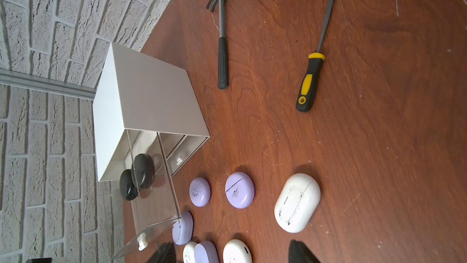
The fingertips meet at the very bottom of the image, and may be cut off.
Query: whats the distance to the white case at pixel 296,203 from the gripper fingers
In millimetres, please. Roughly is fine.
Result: The distance separating the white case at pixel 296,203 from the fingertips is 127 millimetres.
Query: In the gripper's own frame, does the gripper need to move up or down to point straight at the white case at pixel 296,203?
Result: In gripper coordinates, the vertical direction toward the white case at pixel 296,203 is down.
